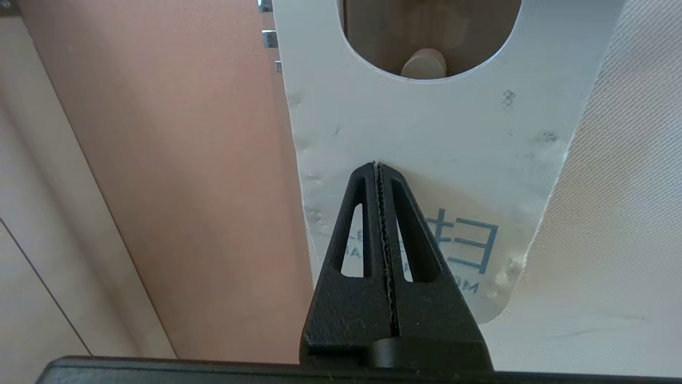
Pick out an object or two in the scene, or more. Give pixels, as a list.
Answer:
- door handle (423, 64)

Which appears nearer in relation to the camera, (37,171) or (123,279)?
(37,171)

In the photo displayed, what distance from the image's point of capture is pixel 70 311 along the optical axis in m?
0.384

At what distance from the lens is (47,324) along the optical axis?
363 mm

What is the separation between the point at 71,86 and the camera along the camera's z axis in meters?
0.354

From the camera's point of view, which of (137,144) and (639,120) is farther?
(137,144)

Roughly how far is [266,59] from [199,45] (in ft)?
0.211

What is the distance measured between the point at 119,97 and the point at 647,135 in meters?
0.406

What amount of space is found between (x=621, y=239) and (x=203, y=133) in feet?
1.039

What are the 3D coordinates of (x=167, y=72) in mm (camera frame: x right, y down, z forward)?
(-155, -106, 301)

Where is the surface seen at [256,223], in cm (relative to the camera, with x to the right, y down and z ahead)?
(-8.8, 3.1, 35.3)

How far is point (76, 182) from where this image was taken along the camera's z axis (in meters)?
0.395

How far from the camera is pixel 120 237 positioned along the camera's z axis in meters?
0.452

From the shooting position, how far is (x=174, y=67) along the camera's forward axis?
0.296 m

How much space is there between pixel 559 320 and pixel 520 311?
0.83 inches

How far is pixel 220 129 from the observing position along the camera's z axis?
309 millimetres

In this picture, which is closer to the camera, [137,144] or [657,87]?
[657,87]

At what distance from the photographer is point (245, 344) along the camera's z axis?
18.72 inches
